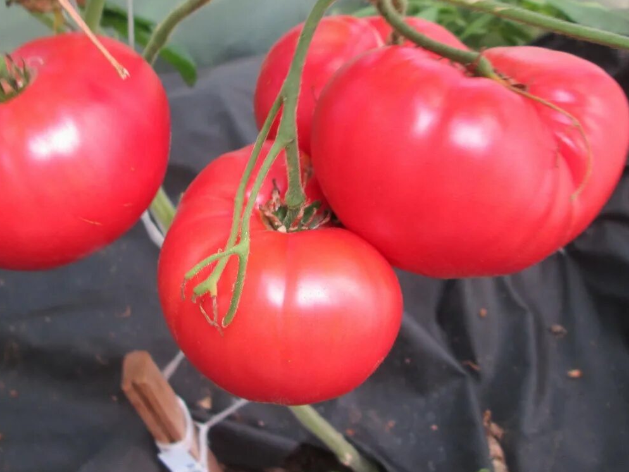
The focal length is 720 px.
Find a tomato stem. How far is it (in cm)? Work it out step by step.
Pixel: (428, 42)
Edges: (374, 0), (500, 79)
Apparent span = sqrt((500 - 374)^2 + (79 - 0)^2) = 149 px
Actual span ≈ 5.9 cm
Distance from the camera = focal length * actual span / apparent span = 720 * 5.9 / 149 = 28.5 cm
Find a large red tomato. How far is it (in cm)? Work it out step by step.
Pixel: (468, 157)
Edges: (316, 162), (628, 149)
Apparent span = sqrt((628 - 316)^2 + (162 - 149)^2) = 312 px
Actual span ≈ 11.8 cm
Distance from the camera = focal length * actual span / apparent span = 720 * 11.8 / 312 = 27.2 cm
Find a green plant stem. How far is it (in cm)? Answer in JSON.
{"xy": [293, 99], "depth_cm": 28.0}
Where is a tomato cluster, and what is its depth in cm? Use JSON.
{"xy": [359, 189], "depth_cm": 27.6}
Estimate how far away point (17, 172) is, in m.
0.290
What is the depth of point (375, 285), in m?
0.285
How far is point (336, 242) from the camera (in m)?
0.288
